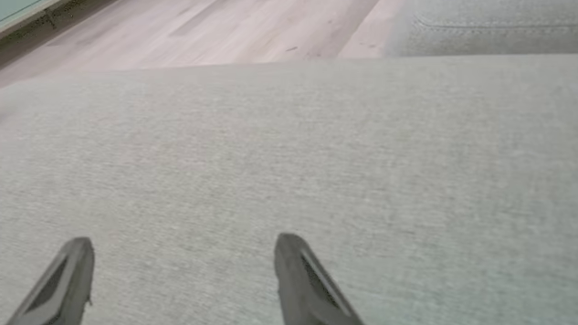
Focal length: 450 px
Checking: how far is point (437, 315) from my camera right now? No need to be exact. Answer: ~143mm
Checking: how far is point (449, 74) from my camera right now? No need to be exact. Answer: ~289mm
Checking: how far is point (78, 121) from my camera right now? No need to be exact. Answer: ~317mm
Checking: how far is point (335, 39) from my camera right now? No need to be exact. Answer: ~1395mm
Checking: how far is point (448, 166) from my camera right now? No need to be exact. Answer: ~202mm
